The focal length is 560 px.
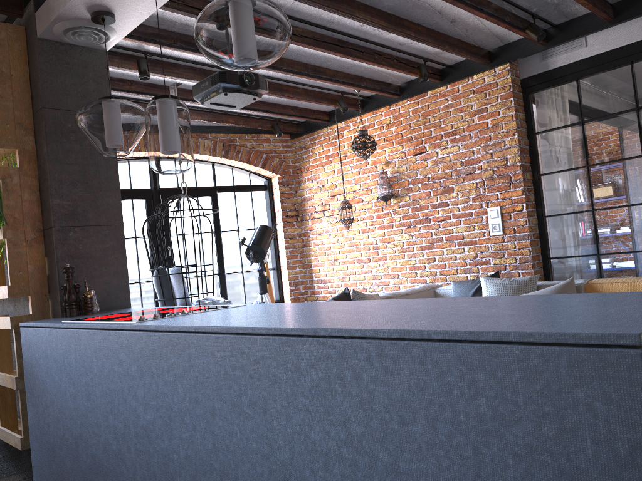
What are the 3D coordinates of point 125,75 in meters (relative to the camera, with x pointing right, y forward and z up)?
(-1.64, 4.68, 1.42)

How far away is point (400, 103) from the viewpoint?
19.0 ft

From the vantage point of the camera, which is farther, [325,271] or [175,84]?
[325,271]

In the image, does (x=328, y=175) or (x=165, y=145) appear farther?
(x=328, y=175)

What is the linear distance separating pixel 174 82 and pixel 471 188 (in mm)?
2889

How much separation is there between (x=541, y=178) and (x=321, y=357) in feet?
14.0

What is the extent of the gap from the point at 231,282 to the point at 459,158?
39638 millimetres

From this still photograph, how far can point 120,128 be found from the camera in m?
2.80

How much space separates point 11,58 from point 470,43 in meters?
3.50

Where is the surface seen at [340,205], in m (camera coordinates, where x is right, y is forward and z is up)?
(0.21, 6.01, 0.42)

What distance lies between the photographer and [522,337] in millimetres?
929

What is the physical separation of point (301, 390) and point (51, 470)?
1.97 m

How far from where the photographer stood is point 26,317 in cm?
308

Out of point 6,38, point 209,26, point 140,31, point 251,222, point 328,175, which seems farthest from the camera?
point 251,222

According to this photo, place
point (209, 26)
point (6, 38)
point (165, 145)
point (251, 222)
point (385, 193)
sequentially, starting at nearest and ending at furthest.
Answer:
1. point (209, 26)
2. point (165, 145)
3. point (6, 38)
4. point (385, 193)
5. point (251, 222)

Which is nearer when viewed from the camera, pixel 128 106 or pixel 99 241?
pixel 128 106

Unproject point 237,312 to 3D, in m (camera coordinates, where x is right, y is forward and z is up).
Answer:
(-0.30, 2.02, -0.25)

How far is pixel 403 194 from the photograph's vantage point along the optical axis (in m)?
5.82

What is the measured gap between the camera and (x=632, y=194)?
4442mm

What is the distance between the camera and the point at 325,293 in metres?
6.72

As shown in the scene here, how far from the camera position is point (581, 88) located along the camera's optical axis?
4.68 metres

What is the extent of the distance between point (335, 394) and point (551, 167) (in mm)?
4276

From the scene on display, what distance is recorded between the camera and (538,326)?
966 millimetres
